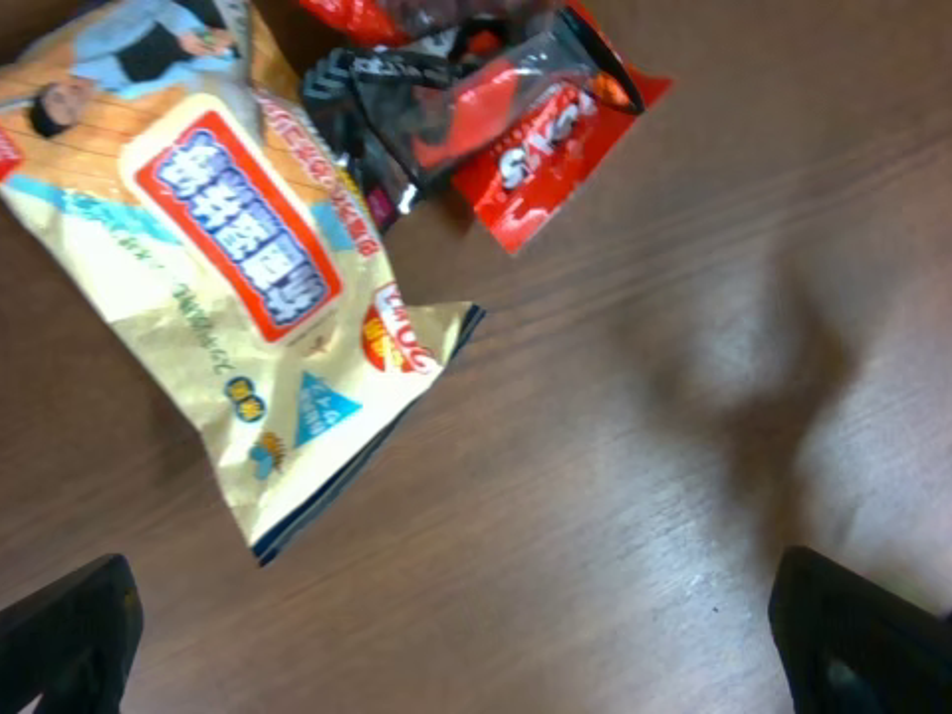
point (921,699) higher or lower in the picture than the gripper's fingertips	lower
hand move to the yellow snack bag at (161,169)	left 11.2 cm, up 3.0 cm, forward 17.8 cm
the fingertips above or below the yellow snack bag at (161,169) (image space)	below
